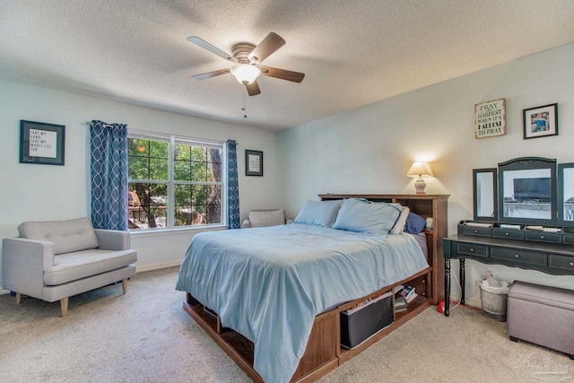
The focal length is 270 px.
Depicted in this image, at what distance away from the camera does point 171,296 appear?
9.98 feet

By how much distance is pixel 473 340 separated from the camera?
2.13m

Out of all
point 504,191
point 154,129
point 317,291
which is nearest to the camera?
point 317,291

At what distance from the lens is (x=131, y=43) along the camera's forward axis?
89.3 inches

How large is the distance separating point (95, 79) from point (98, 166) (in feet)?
3.80

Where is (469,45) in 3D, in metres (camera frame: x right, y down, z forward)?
(1.56, -1.25, 2.28)

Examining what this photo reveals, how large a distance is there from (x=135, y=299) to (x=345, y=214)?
2.53m

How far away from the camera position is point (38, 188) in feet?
10.7

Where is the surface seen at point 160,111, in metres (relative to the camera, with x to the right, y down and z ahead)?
(-1.98, -1.25, 4.16)

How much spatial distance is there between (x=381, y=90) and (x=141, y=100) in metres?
3.20

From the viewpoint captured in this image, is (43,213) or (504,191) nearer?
(504,191)

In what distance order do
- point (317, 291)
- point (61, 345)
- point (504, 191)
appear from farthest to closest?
point (504, 191) → point (61, 345) → point (317, 291)

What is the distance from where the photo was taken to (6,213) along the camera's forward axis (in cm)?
307

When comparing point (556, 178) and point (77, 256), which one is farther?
point (77, 256)

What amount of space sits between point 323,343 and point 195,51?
2568mm

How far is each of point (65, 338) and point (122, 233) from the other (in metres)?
1.28

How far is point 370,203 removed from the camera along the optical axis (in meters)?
3.02

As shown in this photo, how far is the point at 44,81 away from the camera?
3.09 meters

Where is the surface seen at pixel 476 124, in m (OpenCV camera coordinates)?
(1.98, -0.70, 2.79)

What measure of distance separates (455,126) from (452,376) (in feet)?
7.92

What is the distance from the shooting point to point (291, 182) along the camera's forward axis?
5219mm

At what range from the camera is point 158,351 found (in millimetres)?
2006

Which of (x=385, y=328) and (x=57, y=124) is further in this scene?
(x=57, y=124)
